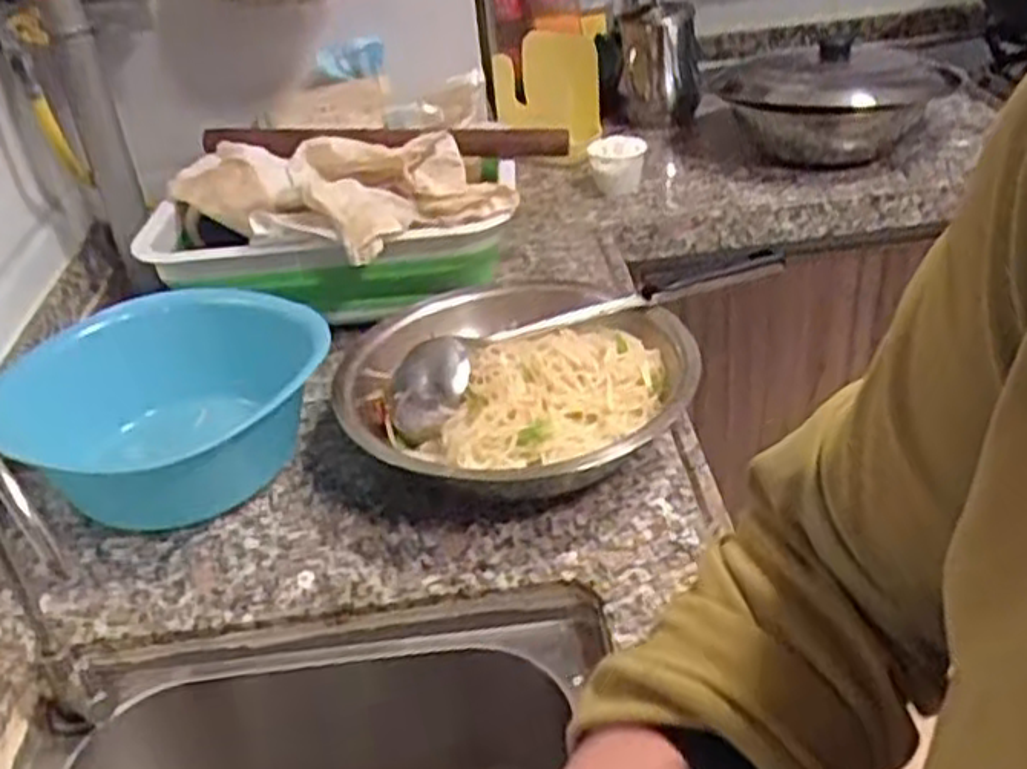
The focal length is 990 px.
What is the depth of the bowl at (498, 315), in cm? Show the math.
Edge pixels: (329, 392), (696, 389)
Real span: about 29.2 cm
Span in the image = sqrt((696 - 329)^2 + (392 - 389)^2) = 367 px
Distance from the camera = focal length * real span / span in the image = 990 * 29.2 / 367 = 78.8 cm
